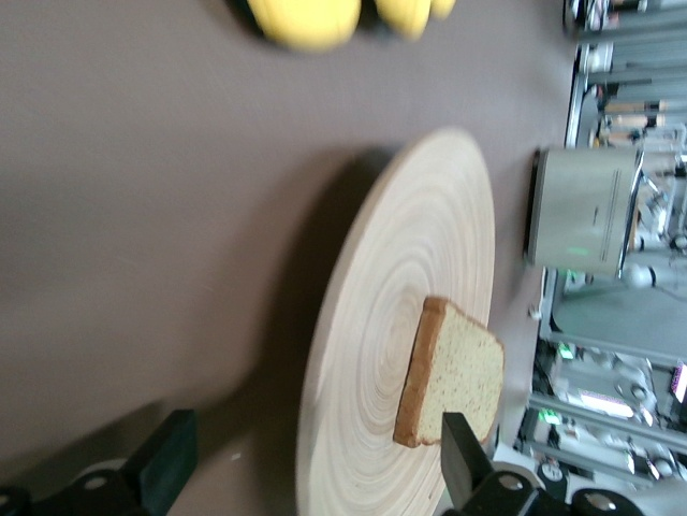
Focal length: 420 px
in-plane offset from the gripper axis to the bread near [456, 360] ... right 9.7 cm / down 3.0 cm
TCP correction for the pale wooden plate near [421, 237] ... right 6.0 cm / up 6.9 cm
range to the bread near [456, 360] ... 33.1 cm
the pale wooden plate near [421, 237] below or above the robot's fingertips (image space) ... above
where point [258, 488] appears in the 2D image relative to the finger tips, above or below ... below
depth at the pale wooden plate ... 28.1 cm
